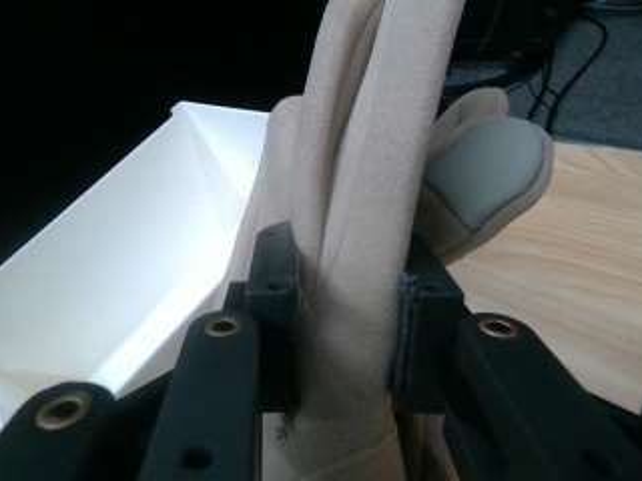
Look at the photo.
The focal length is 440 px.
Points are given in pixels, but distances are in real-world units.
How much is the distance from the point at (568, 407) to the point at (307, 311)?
Approximately 0.046 m.
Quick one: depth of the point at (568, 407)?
Approximately 0.055 m.
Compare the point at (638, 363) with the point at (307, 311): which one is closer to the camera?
The point at (307, 311).
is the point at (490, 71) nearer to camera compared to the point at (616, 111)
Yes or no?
No.
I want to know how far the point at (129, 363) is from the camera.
Approximately 0.400 m.
